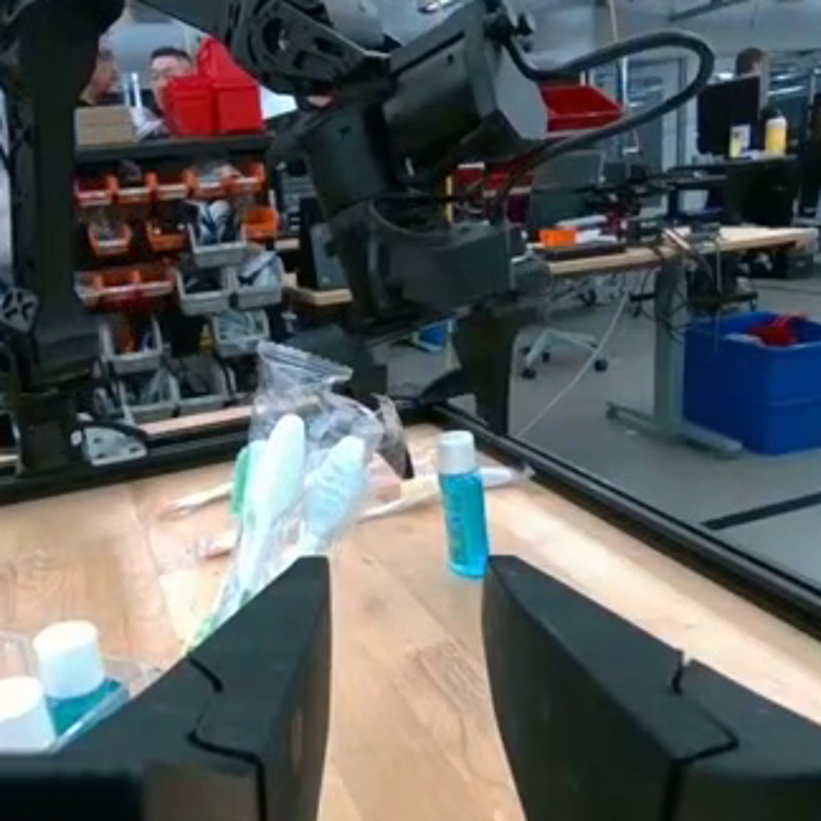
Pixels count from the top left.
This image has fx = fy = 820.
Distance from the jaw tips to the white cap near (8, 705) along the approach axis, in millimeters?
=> 113
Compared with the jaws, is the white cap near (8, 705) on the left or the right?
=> left
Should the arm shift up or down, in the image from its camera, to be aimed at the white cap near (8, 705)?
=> down
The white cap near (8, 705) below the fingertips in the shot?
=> yes
